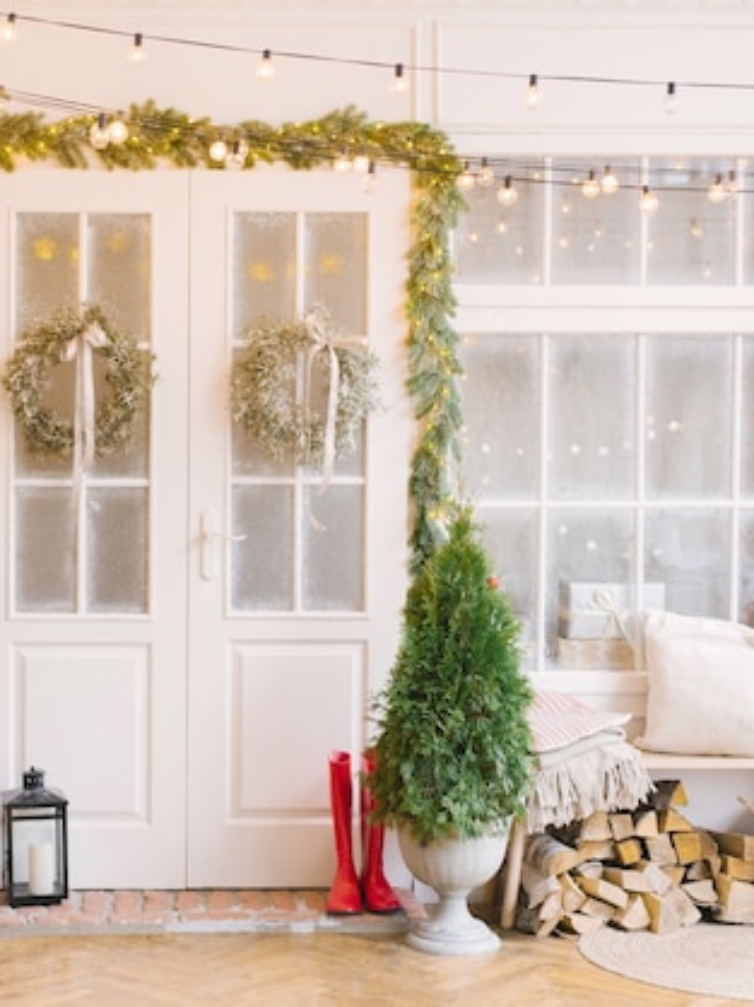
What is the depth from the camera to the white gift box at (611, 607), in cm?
580.1
